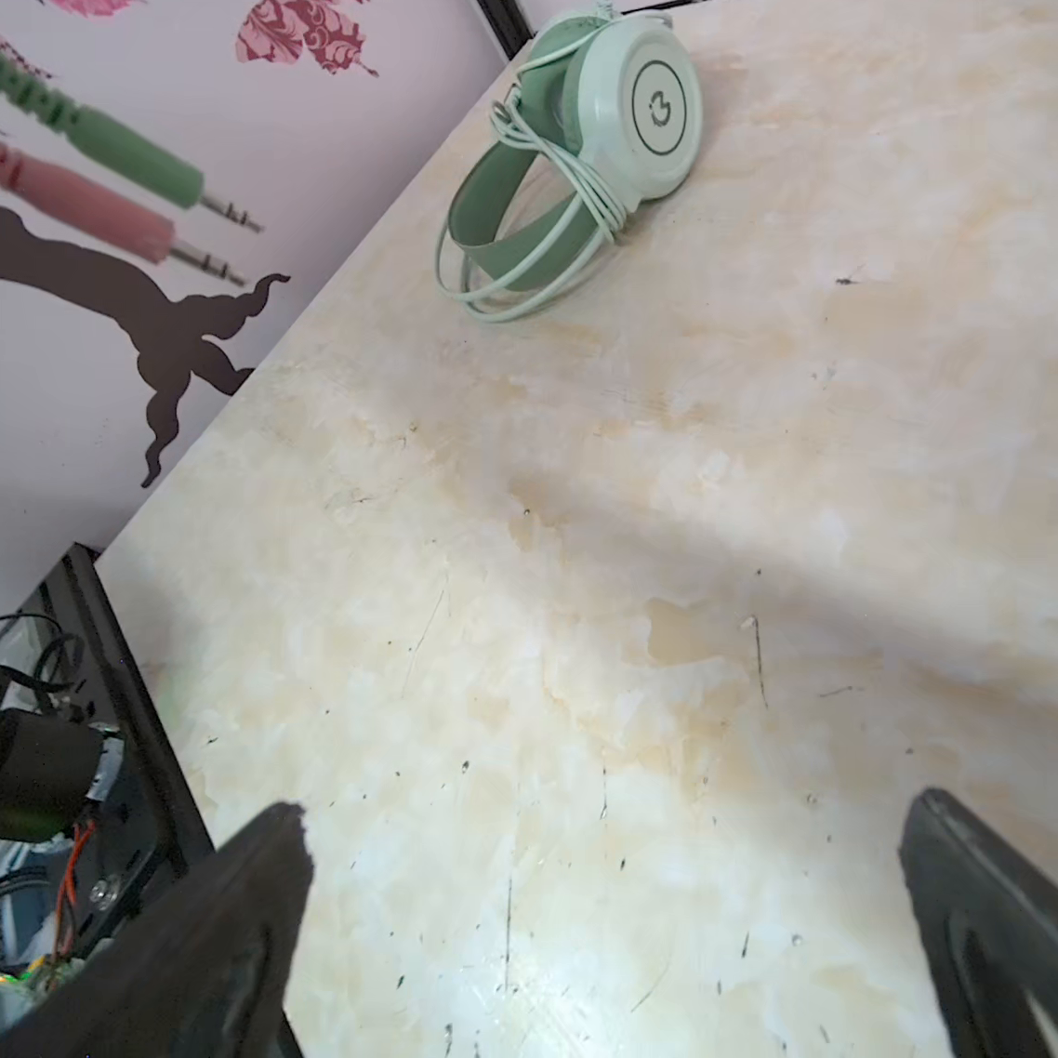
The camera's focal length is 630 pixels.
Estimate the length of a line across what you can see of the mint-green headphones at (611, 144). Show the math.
Real size: about 14.2 cm
Edges: (492, 126), (694, 158)
Apparent size = sqrt((694 - 492)^2 + (158 - 126)^2) = 205 px
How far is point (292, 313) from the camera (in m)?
0.711
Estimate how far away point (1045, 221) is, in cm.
29.2
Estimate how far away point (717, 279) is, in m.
0.378
